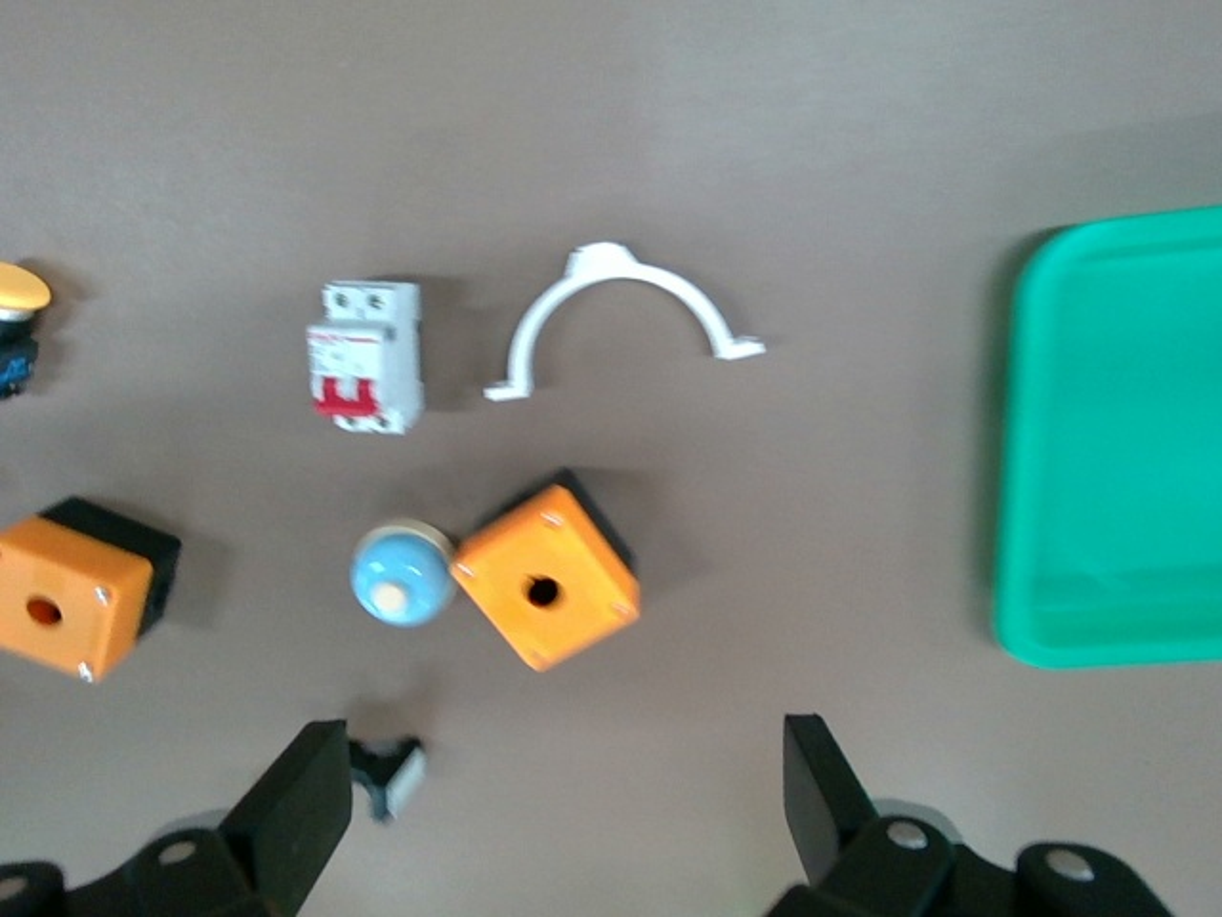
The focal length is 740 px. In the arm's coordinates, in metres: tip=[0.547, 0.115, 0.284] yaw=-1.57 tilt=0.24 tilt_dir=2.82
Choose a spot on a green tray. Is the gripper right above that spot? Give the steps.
Green tray: at (1110, 539)
Spot straight below the gripper: (630, 396)
Offset right in the image ≈ 0.294 m
Offset up in the image ≈ -0.089 m
Image right, in the arm's axes = (cos(yaw), sin(yaw)) = (cos(-1.57), sin(-1.57)) = (0.001, -1.000)
Image up, in the arm's axes = (-sin(yaw), cos(yaw)) = (1.000, 0.001)
Move = offset right · image right + offset up · image up = 0.294 · (0.001, -1.000) + (-0.089) · (1.000, 0.001) = (-0.089, -0.294) m
Goal = tip + move = (0.547, 0.115) + (-0.089, -0.294) = (0.458, -0.179) m
Distance to move = √((-0.089)² + (-0.294)²) = 0.307 m
Lined up (within 0.02 m)? 0.307 ≥ 0.02, so no
